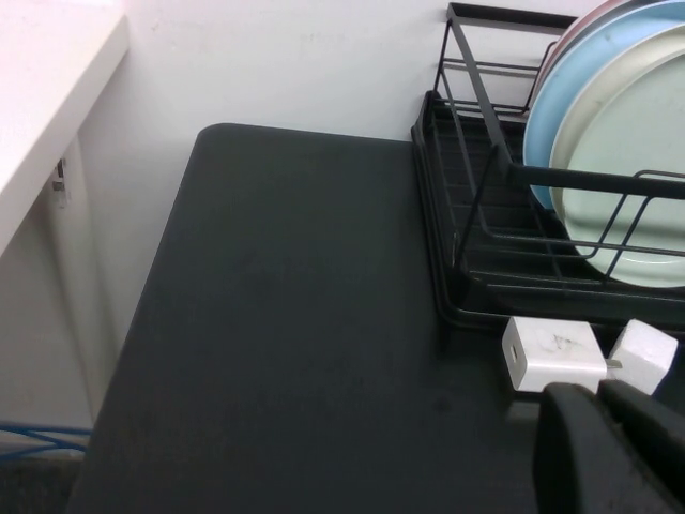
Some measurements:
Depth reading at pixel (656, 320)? 48.2 centimeters.
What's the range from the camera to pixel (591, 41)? I'd estimate 48.5 centimeters.
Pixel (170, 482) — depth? It's about 35.4 centimeters away.
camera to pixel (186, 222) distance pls Pixel (186, 222) sits about 54.8 centimeters away.
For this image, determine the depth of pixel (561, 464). The depth is 9.8 centimeters.
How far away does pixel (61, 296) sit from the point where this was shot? It's 93.2 centimeters away.
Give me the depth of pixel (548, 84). 49.8 centimeters from the camera.
